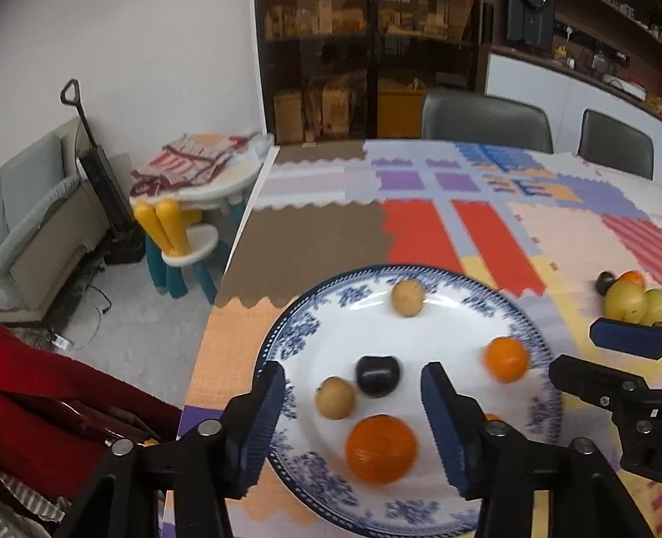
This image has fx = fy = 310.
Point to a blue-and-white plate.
(488, 294)
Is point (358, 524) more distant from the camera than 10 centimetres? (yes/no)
yes
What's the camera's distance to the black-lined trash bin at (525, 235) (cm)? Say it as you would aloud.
black-lined trash bin not visible
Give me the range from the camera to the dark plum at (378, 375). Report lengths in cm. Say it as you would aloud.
eighteen centimetres
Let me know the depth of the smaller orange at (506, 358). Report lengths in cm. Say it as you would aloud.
eighteen centimetres
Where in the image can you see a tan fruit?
(335, 397)
